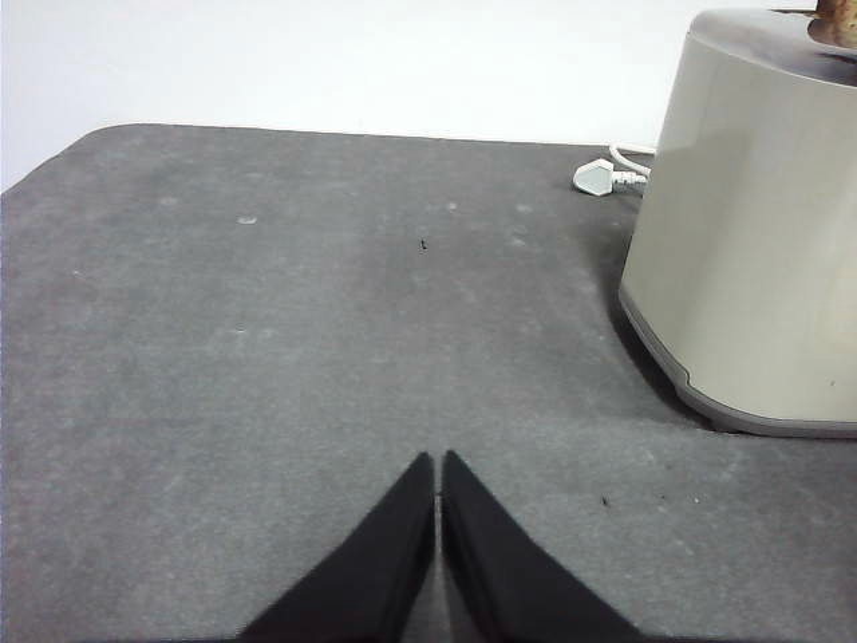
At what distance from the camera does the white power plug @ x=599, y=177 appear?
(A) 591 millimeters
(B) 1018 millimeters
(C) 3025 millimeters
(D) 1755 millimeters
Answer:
A
